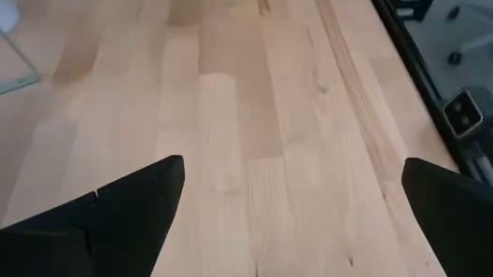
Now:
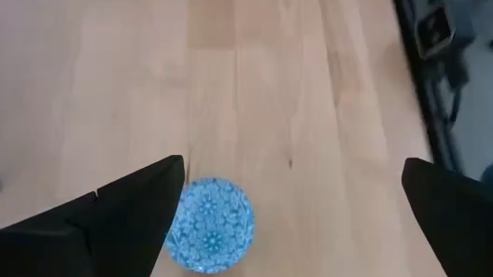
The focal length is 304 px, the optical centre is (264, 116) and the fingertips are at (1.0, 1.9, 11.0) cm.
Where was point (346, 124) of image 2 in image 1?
[399, 215]
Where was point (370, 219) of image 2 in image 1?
out of view
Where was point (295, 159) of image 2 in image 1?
[355, 258]
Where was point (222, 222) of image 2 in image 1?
out of view
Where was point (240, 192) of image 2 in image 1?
out of view
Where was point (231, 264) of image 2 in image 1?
out of view
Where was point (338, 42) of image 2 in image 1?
[375, 136]
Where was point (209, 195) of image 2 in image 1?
out of view
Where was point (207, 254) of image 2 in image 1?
out of view
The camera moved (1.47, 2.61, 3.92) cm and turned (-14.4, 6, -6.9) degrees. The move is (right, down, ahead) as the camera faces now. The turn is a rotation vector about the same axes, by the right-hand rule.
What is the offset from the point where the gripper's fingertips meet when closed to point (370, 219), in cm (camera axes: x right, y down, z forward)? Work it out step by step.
Match in image 1: out of view, so can't triangulate
Estimated depth ≈ 27.2 cm
Right of the camera = (x - centre x) × depth / focal length = (370 - 264) × 27.2 / 304 = 9.5 cm
Down from the camera = (y - centre y) × depth / focal length = (219 - 116) × 27.2 / 304 = 9.2 cm
From the fingertips = (right, down, depth) - fingertips = (9.5, 9.2, 27.2) - (1.0, 1.9, 11.0) = (8.5, 7.3, 16.2) cm
Between the fingers? no
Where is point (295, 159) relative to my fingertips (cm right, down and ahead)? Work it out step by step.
Match in image 1: (355, 258)
Lens distortion: small, but the parallax is too slight for a reliable depth
Estimated depth ≈ 27.9 cm
Right of the camera = (x - centre x) × depth / focal length = (295 - 264) × 27.9 / 304 = 2.8 cm
Down from the camera = (y - centre y) × depth / focal length = (159 - 116) × 27.9 / 304 = 3.9 cm
From the fingertips = (right, down, depth) - fingertips = (2.8, 3.9, 27.9) - (1.0, 1.9, 11.0) = (1.8, 2.0, 16.9) cm
Between the fingers? no
